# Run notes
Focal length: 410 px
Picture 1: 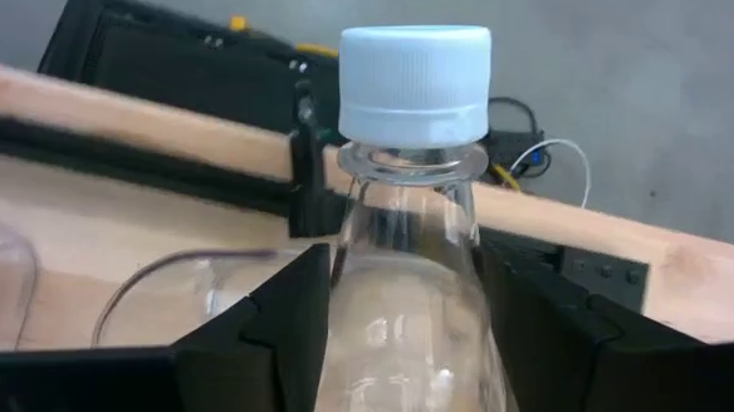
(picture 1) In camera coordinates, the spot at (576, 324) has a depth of 2.6 inches.
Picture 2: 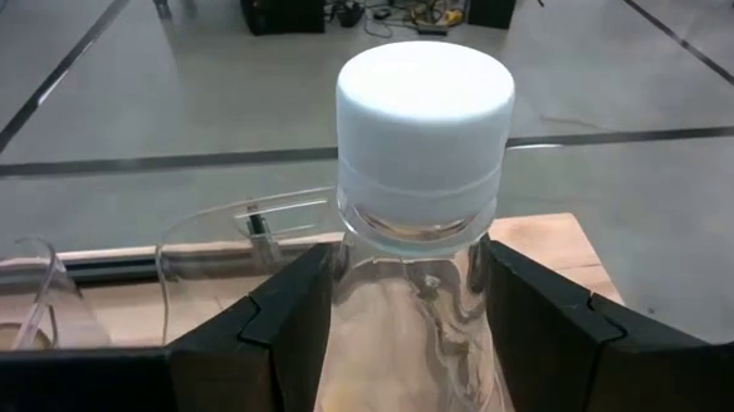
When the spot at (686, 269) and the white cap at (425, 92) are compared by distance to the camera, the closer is the white cap at (425, 92).
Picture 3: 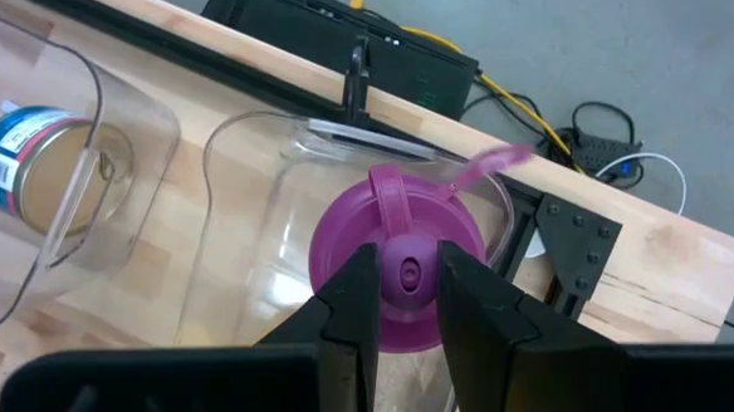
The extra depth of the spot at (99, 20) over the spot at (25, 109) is 1.9 inches.
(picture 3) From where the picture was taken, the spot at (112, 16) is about 12.3 inches away.
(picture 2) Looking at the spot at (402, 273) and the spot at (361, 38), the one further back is the spot at (361, 38).
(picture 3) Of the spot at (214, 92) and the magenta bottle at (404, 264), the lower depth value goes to the magenta bottle at (404, 264).
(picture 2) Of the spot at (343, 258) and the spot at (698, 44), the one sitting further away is the spot at (698, 44).
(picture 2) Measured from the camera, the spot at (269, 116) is 77.1 inches away.
